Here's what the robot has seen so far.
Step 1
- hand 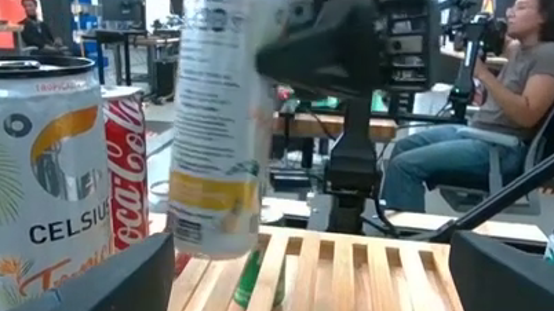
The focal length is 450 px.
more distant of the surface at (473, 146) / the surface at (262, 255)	surface at (473, 146)
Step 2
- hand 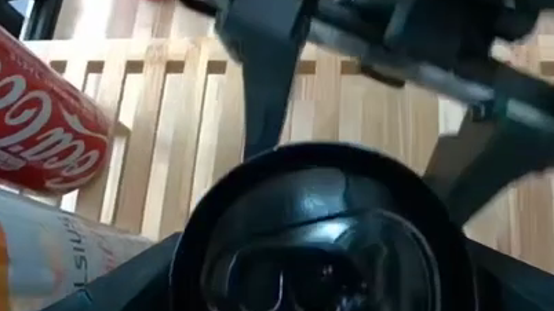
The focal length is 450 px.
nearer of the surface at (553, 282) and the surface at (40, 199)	surface at (553, 282)
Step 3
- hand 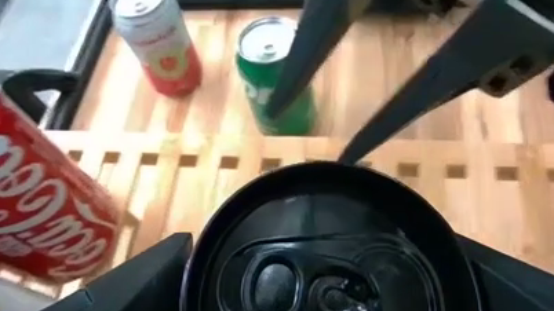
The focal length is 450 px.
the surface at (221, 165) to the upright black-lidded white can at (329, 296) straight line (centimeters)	20
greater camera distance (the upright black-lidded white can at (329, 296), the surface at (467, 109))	surface at (467, 109)
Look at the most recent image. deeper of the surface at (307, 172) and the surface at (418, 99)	surface at (418, 99)
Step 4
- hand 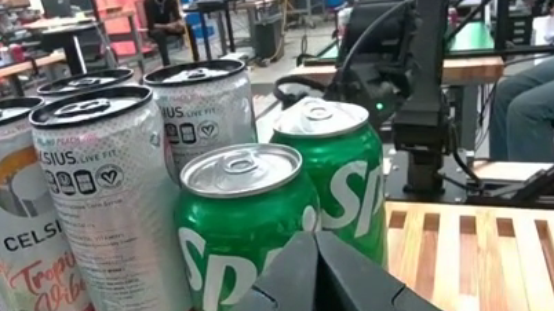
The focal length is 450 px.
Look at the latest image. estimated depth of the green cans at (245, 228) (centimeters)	17
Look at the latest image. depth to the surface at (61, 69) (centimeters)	380
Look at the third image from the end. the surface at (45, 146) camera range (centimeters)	21
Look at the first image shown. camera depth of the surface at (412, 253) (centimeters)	37
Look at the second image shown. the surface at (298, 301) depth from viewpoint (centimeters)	8
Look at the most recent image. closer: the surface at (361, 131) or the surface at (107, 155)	surface at (107, 155)
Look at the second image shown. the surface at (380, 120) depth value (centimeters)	25
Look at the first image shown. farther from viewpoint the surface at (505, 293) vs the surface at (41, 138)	surface at (41, 138)
